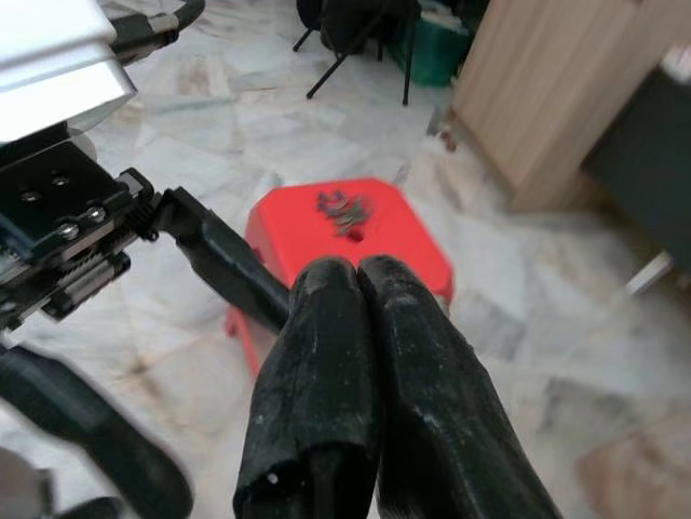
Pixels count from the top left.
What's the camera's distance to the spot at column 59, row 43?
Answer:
88 mm
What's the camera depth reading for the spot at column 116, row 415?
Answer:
121 mm
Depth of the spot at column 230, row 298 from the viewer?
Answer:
159 mm
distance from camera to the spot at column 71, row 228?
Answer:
124 mm
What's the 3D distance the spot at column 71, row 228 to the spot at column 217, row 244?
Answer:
44 mm
